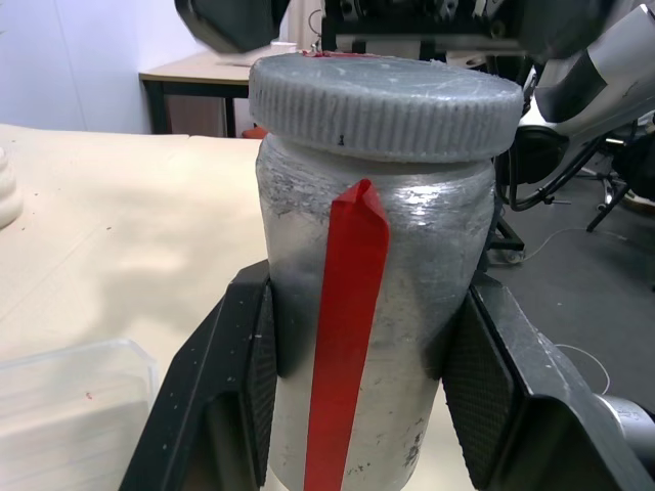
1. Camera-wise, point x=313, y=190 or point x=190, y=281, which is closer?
Point x=313, y=190, I think.
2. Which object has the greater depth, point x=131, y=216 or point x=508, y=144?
The more distant is point x=131, y=216.
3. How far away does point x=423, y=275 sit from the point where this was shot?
It's about 3 in away.
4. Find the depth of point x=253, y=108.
3 in.
